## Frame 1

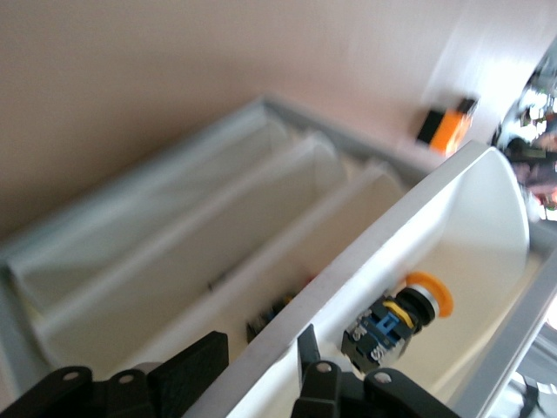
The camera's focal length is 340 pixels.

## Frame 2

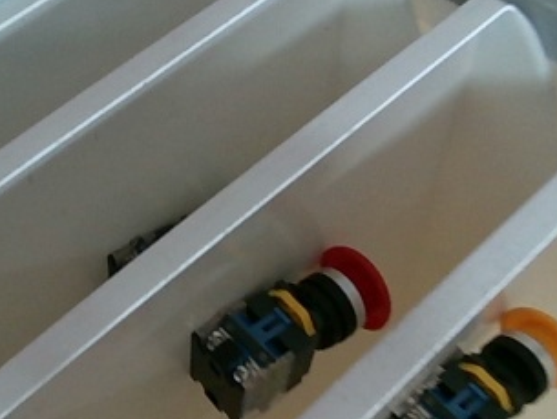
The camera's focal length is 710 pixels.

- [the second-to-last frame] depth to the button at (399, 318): 8.1 in
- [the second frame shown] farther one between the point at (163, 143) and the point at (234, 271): the point at (163, 143)
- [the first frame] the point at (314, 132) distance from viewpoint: 11.9 in
